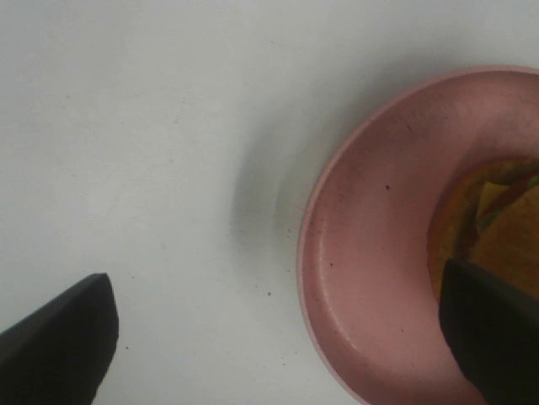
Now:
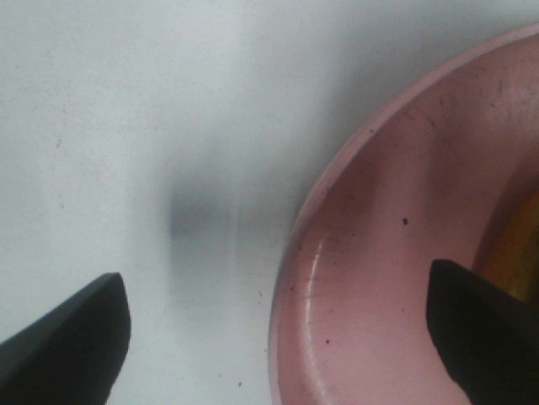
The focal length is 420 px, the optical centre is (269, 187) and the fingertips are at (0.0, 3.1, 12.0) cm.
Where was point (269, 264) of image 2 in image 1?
[297, 211]
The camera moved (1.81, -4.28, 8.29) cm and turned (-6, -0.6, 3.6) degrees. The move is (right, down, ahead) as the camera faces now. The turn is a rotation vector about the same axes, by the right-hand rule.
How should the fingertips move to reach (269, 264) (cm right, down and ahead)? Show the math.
In image 1: (297, 211)
Lens distortion: small
Corrected for the turn = (297, 211) rotated by (6, 0.6, -3.6) degrees = (301, 165)
Shift in y = 165 − 264 = -99 px
Pixels from centre = 165 − 187 = -22 px
Depth = (focal length × move down − pixels from centre × move ahead) ÷ shift = (420 × (-4.28) − (-22) × 8.29) ÷ (-99) = (-1797.6 − (-182.38)) ÷ (-99) = -1615.22 ÷ (-99) = 16.3 cm
Right of the camera = (x − centre x) × depth ÷ focal length = (269 − 269) × 16.3 ÷ 420 = 0.0 cm
Down from the camera = (y − centre y) × depth ÷ focal length = (264 − 187) × 16.3 ÷ 420 = 3.0 cm
Offset = (right, down, depth) − fingertips = (0.0, 3.0, 16.3) − (0.0, 3.1, 12.0) = (0.0, -0.1, 4.3) cm
If I closed now, would that point be between the fingertips? no
